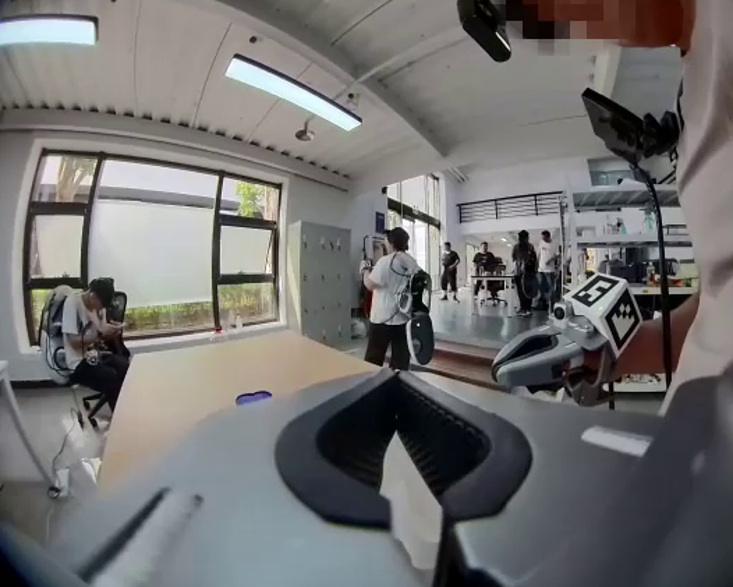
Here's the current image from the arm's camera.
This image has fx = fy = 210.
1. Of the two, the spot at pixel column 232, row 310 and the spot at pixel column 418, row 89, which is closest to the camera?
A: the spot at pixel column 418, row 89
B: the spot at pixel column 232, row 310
A
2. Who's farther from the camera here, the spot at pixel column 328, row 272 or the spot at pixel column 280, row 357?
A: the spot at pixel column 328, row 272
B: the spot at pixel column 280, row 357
A
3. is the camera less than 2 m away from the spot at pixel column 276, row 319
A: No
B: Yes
A
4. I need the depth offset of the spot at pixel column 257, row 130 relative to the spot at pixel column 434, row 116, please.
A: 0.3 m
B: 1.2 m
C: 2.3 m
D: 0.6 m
A
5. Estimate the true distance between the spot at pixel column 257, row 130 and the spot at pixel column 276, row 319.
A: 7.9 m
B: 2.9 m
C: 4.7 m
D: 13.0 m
B
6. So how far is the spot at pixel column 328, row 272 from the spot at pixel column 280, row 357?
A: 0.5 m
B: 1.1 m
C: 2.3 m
C
